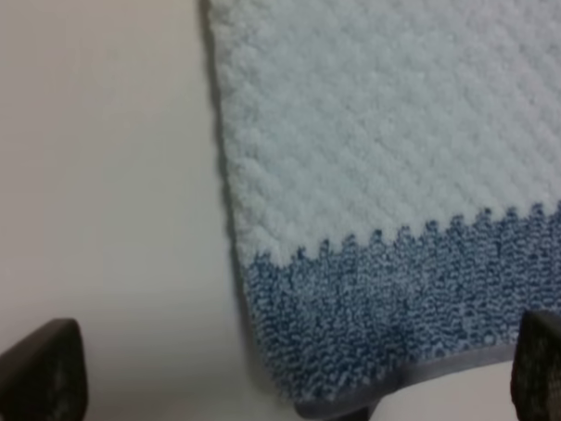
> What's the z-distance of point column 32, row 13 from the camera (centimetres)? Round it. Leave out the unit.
13
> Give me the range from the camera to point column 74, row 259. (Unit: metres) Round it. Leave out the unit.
0.15
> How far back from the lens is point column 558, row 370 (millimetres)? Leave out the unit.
96
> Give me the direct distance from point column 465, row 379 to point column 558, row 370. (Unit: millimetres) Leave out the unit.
108
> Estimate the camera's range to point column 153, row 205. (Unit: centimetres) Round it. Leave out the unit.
15
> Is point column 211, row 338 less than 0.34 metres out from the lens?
Yes.
